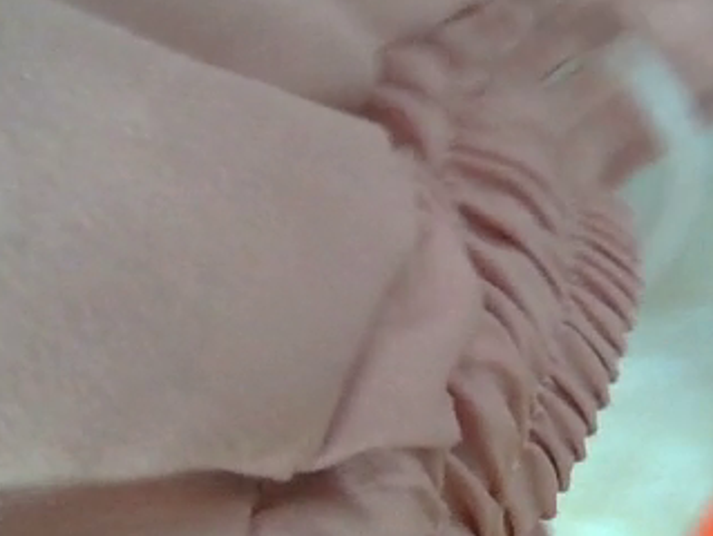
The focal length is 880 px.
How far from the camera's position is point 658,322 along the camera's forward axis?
0.798 feet

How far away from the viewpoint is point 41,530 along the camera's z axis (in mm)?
61

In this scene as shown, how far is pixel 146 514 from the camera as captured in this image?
0.207ft

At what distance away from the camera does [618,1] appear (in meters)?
0.220

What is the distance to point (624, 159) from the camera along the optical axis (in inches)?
9.02

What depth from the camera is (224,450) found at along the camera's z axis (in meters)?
0.066

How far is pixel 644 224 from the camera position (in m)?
0.240

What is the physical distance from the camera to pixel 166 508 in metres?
0.064

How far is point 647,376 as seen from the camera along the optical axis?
24.3cm
